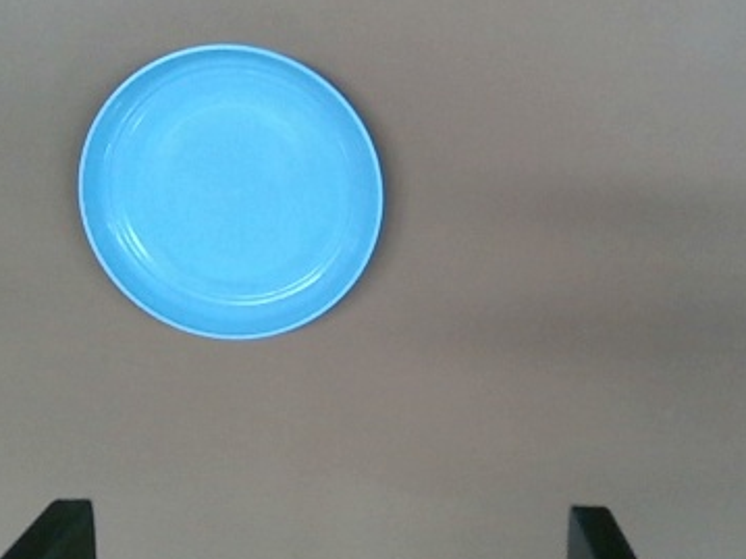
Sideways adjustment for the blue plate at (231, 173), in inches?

3.7 to the left

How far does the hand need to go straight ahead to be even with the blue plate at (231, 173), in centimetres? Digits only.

38.5

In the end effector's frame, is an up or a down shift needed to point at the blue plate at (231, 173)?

up

